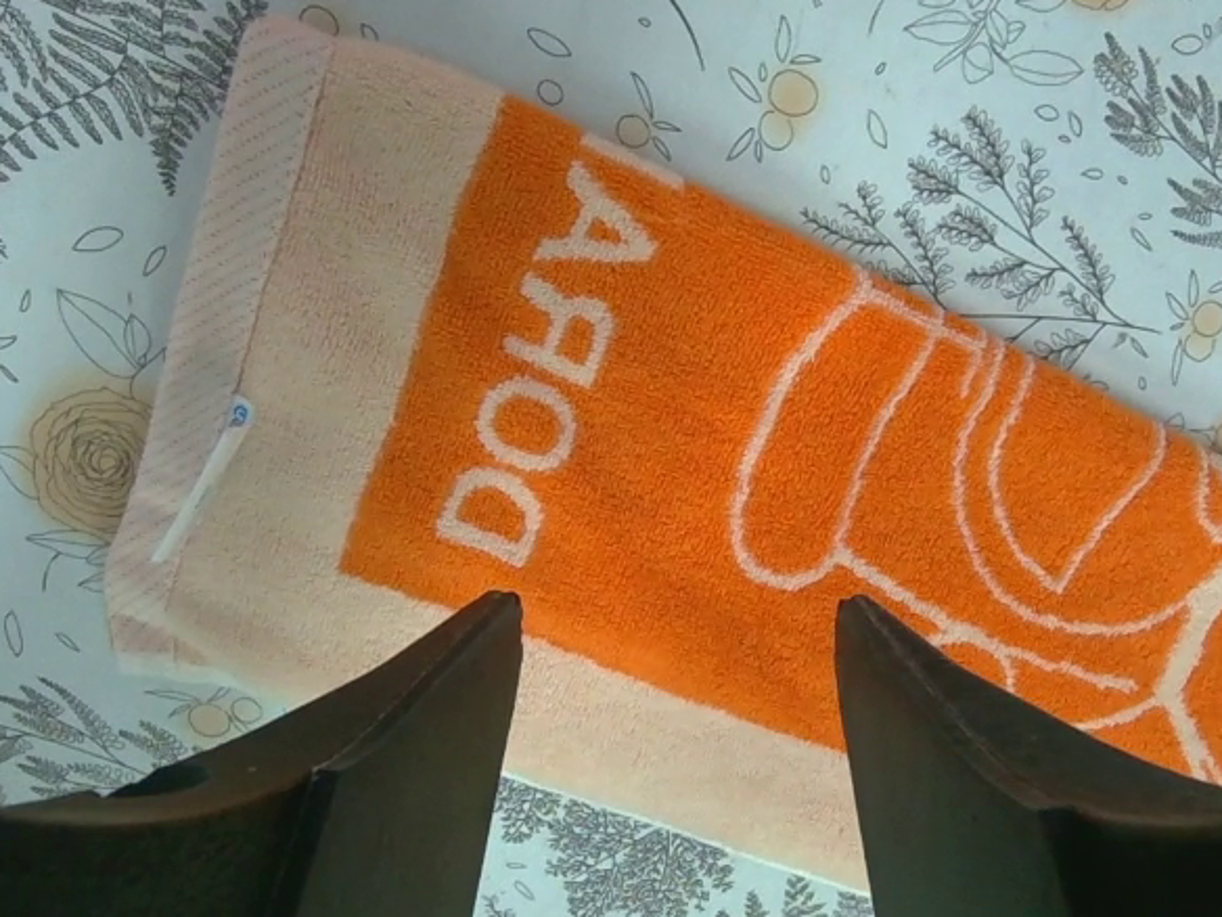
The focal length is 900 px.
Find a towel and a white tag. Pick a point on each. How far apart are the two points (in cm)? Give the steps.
Towel: pixel (586, 398), depth ~ 23.7 cm
White tag: pixel (235, 430), depth ~ 23.7 cm
Difference in the image plane ~ 9.3 cm
Depth difference = 23.7 - 23.7 = 0.0 cm
Distance = sqrt(difference in the image plane**2 + depth difference**2) = sqrt(9.3**2 + 0.0**2) = 9.3 cm
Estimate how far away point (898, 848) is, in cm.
10.8
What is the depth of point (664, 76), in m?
0.227
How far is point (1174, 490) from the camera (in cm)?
26.3
